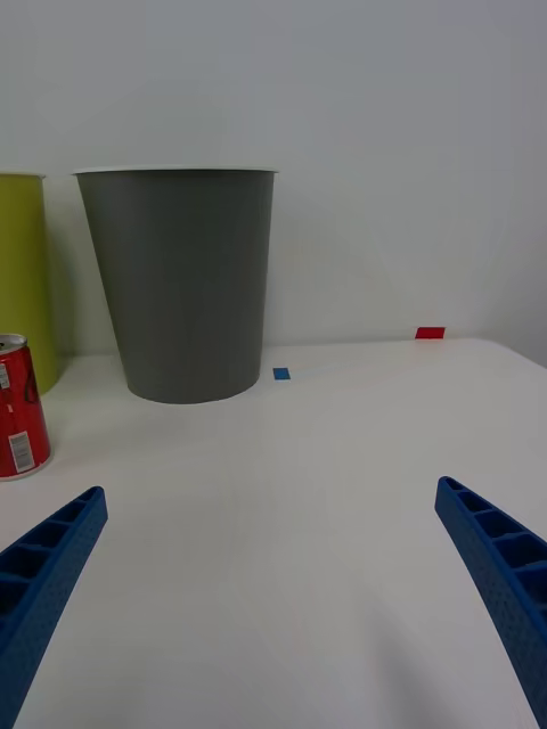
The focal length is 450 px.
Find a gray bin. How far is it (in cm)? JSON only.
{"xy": [184, 284], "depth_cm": 41.6}
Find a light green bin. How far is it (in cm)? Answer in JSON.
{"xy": [21, 272], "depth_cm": 44.0}
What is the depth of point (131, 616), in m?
0.23
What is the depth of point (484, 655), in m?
0.21
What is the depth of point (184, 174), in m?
0.37
